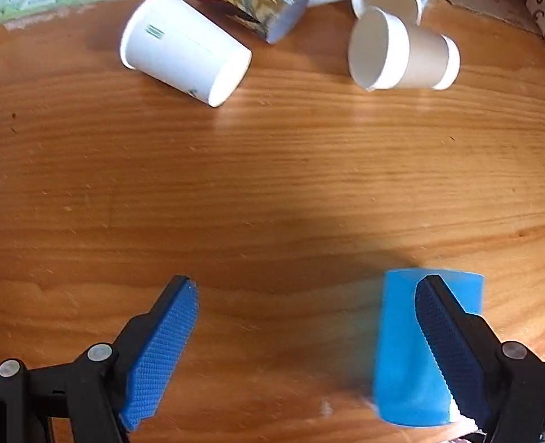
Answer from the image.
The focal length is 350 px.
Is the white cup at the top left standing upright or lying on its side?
It is lying on its side.
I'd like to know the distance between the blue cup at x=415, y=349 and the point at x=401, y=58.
Around 21.2 centimeters, point to point.
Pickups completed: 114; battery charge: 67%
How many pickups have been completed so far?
114 pickups
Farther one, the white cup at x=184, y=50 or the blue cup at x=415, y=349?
The white cup sits farther back.
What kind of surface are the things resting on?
A brown wood-grain surface
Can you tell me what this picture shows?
A gripper with two dark, blue-padded fingers reaches over a wooden surface, with a blue cup-like object by its right finger and pale cups lying near the top.
